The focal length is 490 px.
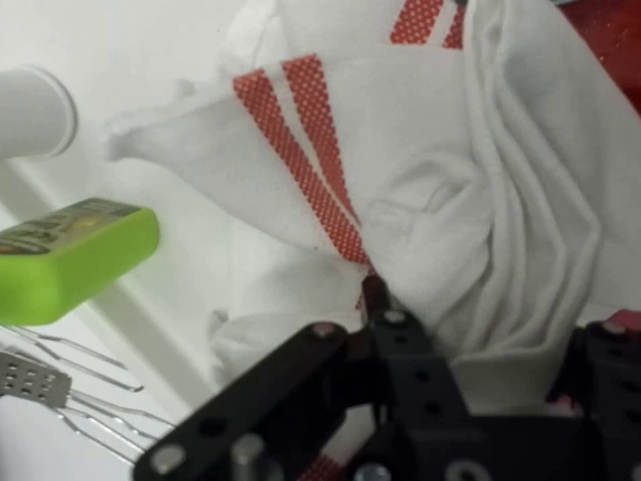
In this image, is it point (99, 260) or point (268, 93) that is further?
point (99, 260)

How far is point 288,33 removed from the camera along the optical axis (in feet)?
0.501

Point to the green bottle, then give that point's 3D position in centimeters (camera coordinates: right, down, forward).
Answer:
[65,267], at (-9.9, 1.1, 19.4)

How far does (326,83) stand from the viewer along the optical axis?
142 mm

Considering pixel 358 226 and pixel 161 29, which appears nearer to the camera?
pixel 358 226

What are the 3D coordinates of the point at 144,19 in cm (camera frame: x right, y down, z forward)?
(-8.0, -10.0, 22.4)

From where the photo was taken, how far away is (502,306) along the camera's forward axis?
13.0cm

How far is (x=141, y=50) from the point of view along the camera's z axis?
0.753 ft

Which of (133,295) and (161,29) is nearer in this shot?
(161,29)

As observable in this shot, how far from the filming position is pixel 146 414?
0.319 meters

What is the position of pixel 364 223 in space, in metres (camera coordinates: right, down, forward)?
(0.013, -0.005, 0.148)

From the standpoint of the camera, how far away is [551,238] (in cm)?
13.0

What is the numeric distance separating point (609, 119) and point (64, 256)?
0.642 ft

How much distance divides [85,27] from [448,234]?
0.653 ft

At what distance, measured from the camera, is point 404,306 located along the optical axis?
5.29 inches

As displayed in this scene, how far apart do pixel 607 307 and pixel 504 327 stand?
1.29 inches

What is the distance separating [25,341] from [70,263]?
0.157 meters

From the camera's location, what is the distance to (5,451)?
1.187ft
